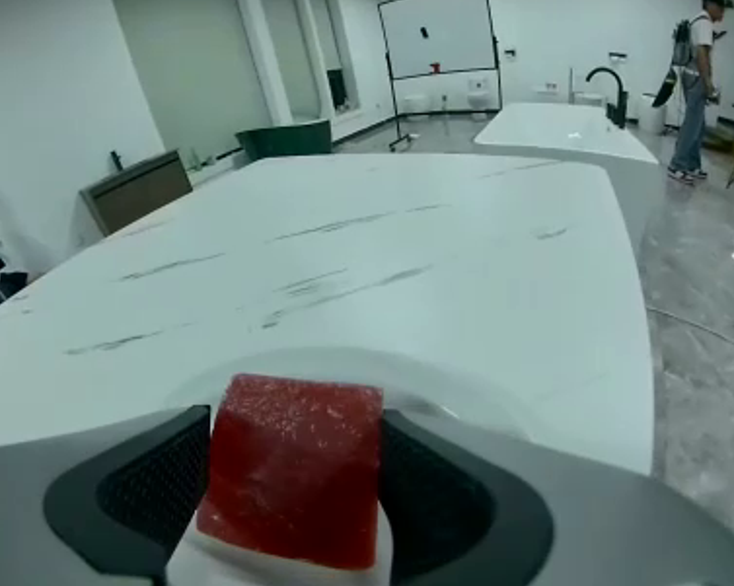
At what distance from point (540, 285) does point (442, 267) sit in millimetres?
73

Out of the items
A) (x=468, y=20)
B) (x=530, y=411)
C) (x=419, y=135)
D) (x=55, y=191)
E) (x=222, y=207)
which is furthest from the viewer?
(x=419, y=135)

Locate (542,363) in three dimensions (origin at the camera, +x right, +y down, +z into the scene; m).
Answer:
(0.097, 0.039, 0.156)

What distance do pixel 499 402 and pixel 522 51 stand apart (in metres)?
5.627

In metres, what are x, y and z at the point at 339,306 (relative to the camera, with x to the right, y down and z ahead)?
(-0.019, 0.010, 0.212)

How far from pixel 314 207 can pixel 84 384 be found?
1.037ft

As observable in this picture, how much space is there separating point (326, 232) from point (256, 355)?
0.553 ft

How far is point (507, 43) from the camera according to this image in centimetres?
364.1

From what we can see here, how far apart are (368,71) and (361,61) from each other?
24.1 centimetres

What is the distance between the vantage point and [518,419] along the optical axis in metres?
0.133

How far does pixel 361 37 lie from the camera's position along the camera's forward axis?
12.759 feet

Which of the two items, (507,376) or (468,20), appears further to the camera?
(468,20)

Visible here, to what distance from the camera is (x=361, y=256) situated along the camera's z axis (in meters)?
0.263

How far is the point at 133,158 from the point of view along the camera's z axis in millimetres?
1946

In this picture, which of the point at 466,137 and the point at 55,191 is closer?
the point at 55,191

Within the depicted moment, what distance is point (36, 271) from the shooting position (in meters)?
1.477

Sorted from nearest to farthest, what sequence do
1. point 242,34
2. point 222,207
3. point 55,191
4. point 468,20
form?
point 222,207
point 55,191
point 468,20
point 242,34

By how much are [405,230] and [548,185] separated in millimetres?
200

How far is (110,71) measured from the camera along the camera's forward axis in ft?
4.869

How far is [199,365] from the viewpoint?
6.97 inches

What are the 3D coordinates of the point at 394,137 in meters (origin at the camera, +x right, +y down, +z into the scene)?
(0.449, -2.187, 3.893)

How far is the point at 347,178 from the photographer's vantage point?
44.0 cm

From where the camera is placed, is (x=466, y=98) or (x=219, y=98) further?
(x=466, y=98)
